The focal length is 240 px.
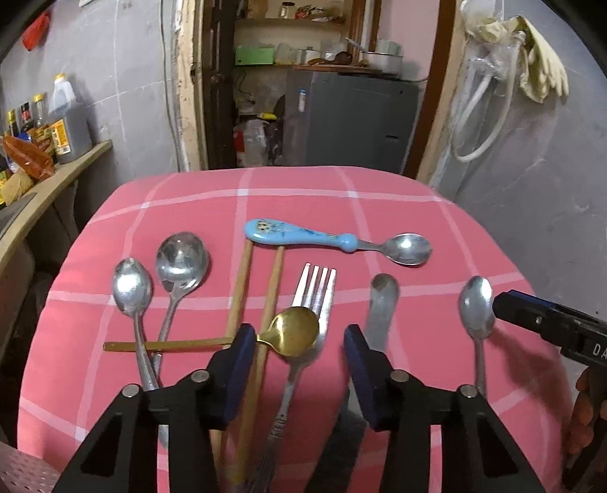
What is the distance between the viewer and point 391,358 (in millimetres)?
130

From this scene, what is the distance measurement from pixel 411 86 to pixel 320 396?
114.1 centimetres

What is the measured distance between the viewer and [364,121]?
2.911 feet

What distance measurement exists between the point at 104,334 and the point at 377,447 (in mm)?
190

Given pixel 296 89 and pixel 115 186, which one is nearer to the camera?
pixel 115 186

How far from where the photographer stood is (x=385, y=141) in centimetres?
97.0

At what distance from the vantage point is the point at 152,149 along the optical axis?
49.8 cm

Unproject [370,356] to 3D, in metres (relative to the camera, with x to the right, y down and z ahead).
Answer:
(0.027, 0.043, 0.088)

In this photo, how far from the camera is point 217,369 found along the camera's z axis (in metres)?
0.078

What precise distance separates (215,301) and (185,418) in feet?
0.344

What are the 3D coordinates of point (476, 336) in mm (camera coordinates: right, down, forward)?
(129, 63, 136)

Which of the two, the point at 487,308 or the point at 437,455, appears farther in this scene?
the point at 487,308

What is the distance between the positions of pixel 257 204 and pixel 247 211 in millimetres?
12

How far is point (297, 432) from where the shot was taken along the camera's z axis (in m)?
0.098

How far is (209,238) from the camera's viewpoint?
7.15 inches

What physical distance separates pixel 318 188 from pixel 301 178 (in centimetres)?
2.4

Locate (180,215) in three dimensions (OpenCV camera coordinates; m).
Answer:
(-0.107, -0.029, 0.194)

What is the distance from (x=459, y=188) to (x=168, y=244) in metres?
0.847

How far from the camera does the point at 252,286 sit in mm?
161

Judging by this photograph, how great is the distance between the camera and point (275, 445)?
0.090 meters

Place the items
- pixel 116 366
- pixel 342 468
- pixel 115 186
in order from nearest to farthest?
pixel 342 468 → pixel 116 366 → pixel 115 186

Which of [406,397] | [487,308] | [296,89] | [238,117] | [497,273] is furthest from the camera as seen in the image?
[238,117]

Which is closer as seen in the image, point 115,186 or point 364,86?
point 115,186
